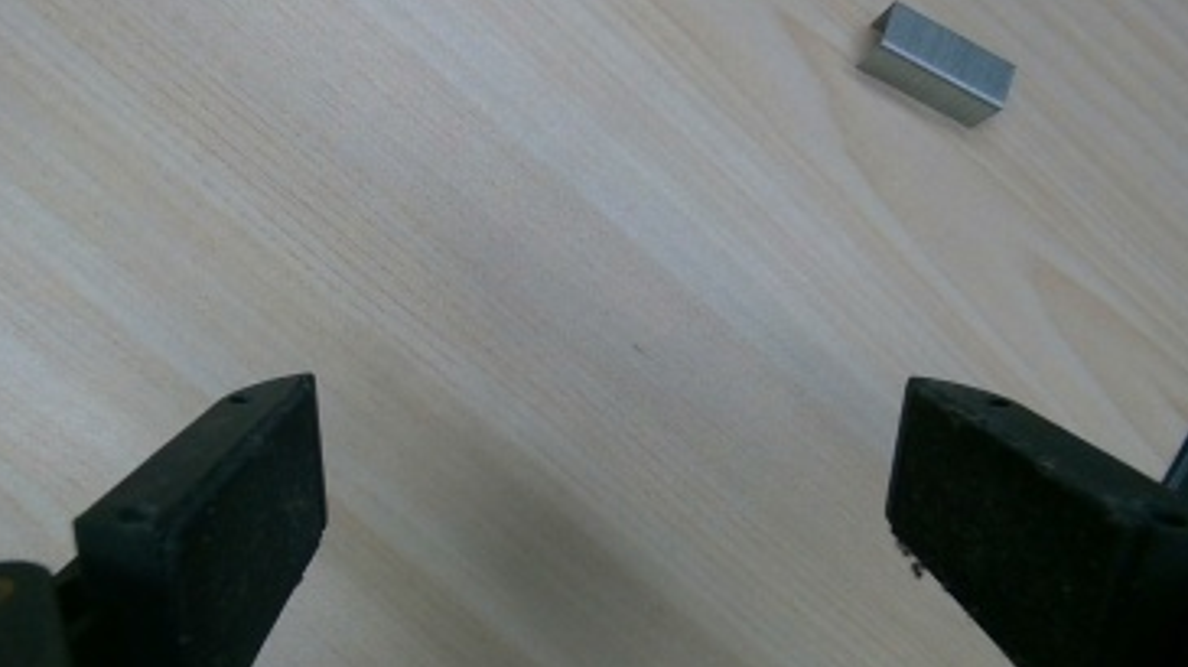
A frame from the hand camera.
Question: Compute the real length of the small grey metal block seen at <952, 73>. Tell me briefly.
Answer: Looks like 1.4 inches.

